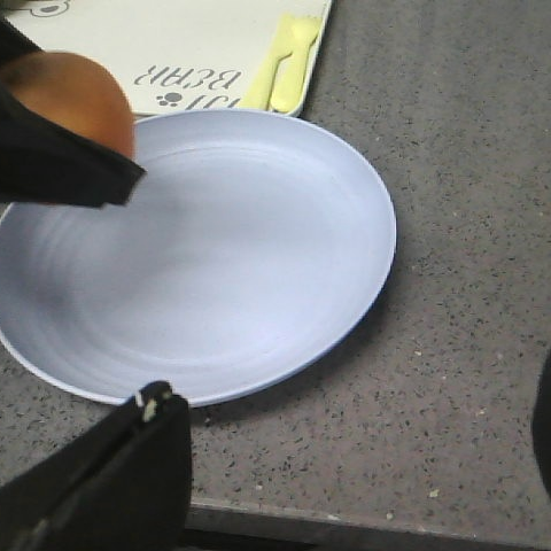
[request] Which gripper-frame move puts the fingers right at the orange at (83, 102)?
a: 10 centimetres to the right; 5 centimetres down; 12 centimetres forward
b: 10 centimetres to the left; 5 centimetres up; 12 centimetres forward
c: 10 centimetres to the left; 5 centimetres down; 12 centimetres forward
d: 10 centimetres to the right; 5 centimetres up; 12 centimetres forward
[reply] b
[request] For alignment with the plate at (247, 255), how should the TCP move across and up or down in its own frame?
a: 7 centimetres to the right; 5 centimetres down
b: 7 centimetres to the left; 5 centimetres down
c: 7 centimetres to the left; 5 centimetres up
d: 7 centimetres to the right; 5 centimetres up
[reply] b
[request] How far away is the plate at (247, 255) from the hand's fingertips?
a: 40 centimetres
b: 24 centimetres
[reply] b
